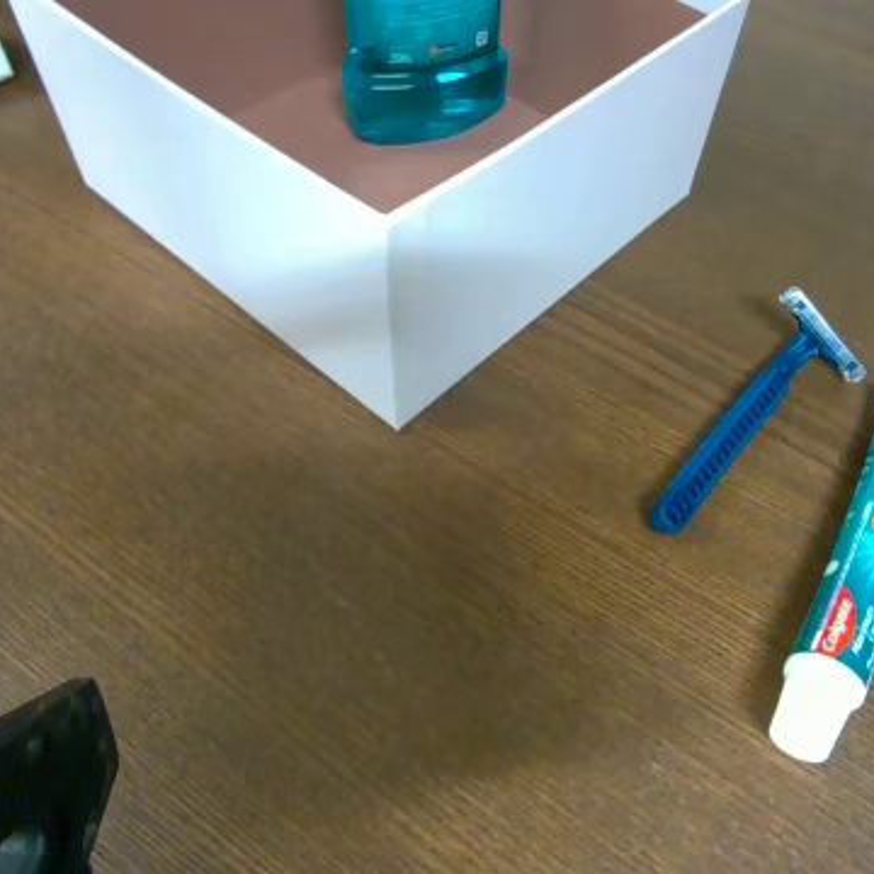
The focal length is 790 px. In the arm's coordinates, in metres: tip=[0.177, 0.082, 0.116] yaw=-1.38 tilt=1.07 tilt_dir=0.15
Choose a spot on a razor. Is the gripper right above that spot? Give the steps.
Razor: pixel (819, 343)
Spot straight below the gripper: below the image
Gap right in the image ≈ 0.135 m
Gap up in the image ≈ 0.183 m
Image right, in the arm's axes = (cos(yaw), sin(yaw)) = (cos(-1.38), sin(-1.38)) = (0.190, -0.982)
Image up, in the arm's axes = (-sin(yaw), cos(yaw)) = (0.982, 0.190)
Move = gap right × image right + gap up × image up = 0.135 × (0.190, -0.982) + 0.183 × (0.982, 0.190) = (0.205, -0.098) m
Goal = tip + move = (0.177, 0.082) + (0.205, -0.098) = (0.382, -0.016) m
Distance to move = √(0.205² + (-0.098)²) = 0.227 m
Lined up (within 0.02 m)? 0.227 ≥ 0.02, so no
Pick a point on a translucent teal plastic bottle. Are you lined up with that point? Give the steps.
Translucent teal plastic bottle: pixel (426, 76)
Spot straight below the gripper: below the image
Gap right in the image ≈ -0.025 m
Gap up in the image ≈ 0.306 m
Image right, in the arm's axes = (cos(yaw), sin(yaw)) = (cos(-1.38), sin(-1.38)) = (0.190, -0.982)
Image up, in the arm's axes = (-sin(yaw), cos(yaw)) = (0.982, 0.190)
Move = gap right × image right + gap up × image up = -0.025 × (0.190, -0.982) + 0.306 × (0.982, 0.190) = (0.296, 0.083) m
Goal = tip + move = (0.177, 0.082) + (0.296, 0.083) = (0.473, 0.165) m
Distance to move = √(0.296² + 0.083²) = 0.307 m
Lined up (within 0.02 m)? 0.307 ≥ 0.02, so no
